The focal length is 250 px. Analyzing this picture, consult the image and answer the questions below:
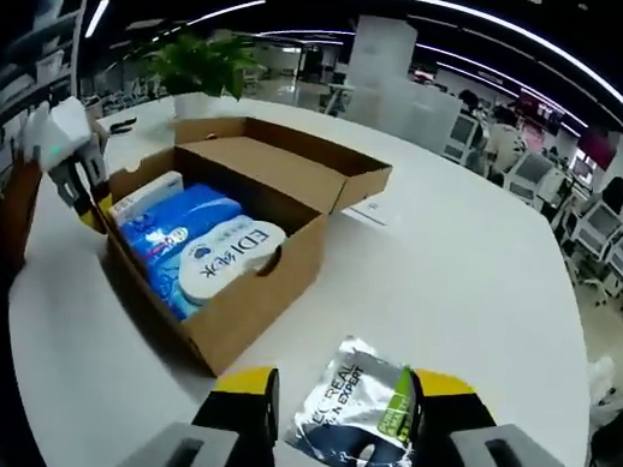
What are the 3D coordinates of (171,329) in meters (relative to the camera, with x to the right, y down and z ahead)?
(-0.141, 0.091, 0.210)

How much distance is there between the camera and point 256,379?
88 mm

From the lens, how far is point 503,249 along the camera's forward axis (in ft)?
1.335

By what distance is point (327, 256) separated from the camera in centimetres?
32.7

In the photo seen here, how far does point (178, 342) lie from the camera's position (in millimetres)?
205

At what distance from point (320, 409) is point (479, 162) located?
8.804 feet

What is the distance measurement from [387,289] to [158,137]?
0.805 meters

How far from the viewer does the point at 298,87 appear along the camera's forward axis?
16.847 ft

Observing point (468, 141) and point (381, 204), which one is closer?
point (381, 204)

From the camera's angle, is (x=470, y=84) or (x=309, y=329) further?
(x=470, y=84)

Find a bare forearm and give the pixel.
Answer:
(11, 211)

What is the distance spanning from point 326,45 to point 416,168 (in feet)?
18.838

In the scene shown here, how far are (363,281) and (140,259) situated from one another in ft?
0.838

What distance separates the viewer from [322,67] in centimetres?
494.7

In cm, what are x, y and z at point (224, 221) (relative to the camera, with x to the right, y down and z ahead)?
(-9.7, -1.5, 27.2)

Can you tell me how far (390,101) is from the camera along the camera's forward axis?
3.065ft

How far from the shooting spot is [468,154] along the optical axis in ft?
7.107

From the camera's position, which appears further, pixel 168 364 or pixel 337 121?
pixel 337 121
